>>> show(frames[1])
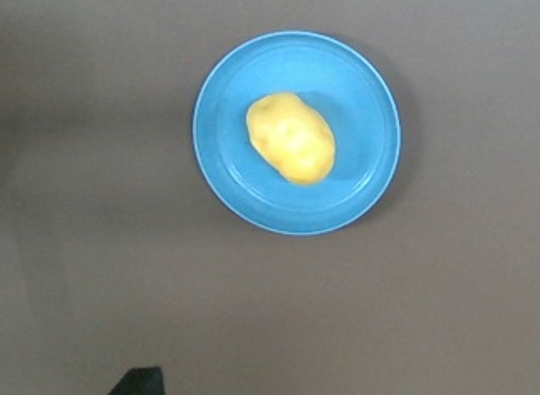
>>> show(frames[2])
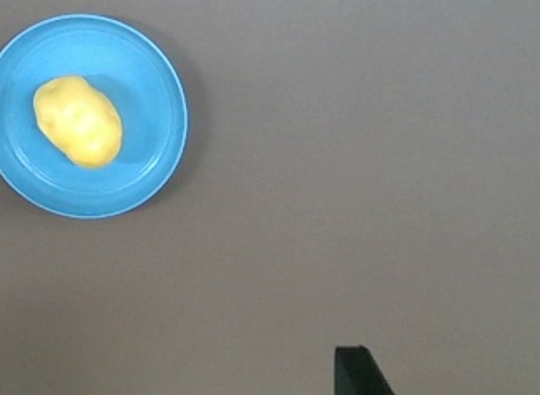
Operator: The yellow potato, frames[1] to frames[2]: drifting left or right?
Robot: Left
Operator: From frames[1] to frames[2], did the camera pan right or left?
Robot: Right
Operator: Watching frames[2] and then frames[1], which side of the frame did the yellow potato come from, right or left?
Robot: Left
